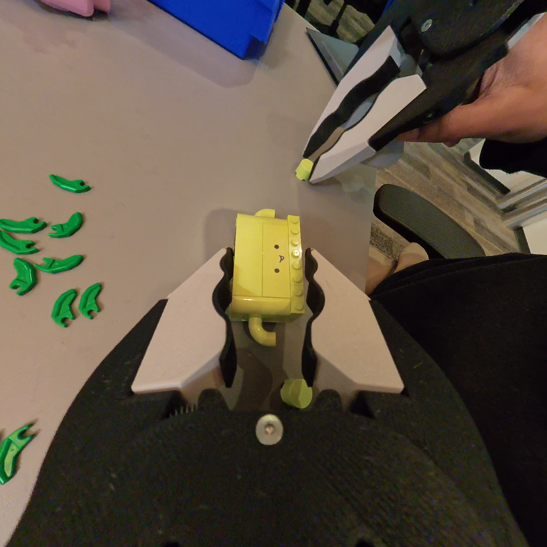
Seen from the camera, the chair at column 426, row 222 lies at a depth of 34cm.
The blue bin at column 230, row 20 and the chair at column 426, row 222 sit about 34cm from each other.
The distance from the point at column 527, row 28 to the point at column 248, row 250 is 18cm.
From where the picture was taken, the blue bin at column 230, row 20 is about 23cm away.
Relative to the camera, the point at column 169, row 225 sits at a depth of 16cm.
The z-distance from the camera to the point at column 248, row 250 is 13cm.
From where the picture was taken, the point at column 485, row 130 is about 16cm away.
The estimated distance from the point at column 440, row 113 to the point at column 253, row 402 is 21cm.
